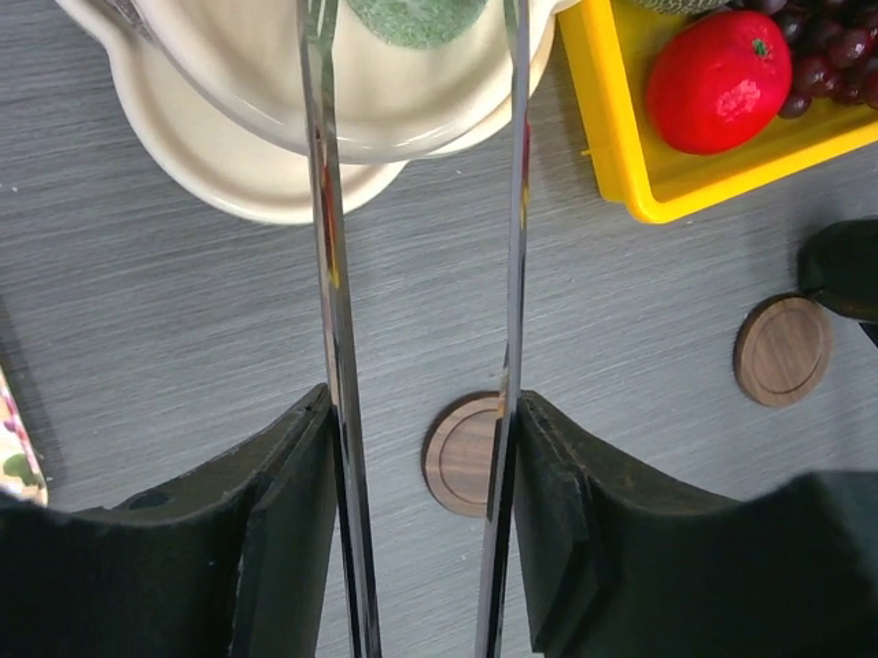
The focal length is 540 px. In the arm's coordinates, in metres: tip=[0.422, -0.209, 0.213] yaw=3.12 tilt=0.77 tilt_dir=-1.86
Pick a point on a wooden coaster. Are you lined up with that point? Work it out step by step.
Wooden coaster: at (785, 339)
Spot straight below the gripper: (353, 320)
Offset right in the picture ≈ 0.333 m
Offset up in the picture ≈ -0.024 m
Picture right, in the arm's axes = (cos(yaw), sin(yaw)) = (cos(3.12), sin(3.12)) = (-1.000, 0.022)
Picture up, in the arm's axes = (-sin(yaw), cos(yaw)) = (-0.022, -1.000)
Move = offset right × picture right + offset up × picture up = 0.333 × (-1.000, 0.022) + (-0.024) × (-0.022, -1.000) = (-0.332, 0.031) m
New position = tip + move = (0.422, -0.209) + (-0.332, 0.031) = (0.090, -0.178) m
Distance to move = √((-0.332)² + 0.031²) = 0.333 m
Lined up (within 0.02 m)? 0.333 ≥ 0.02, so no
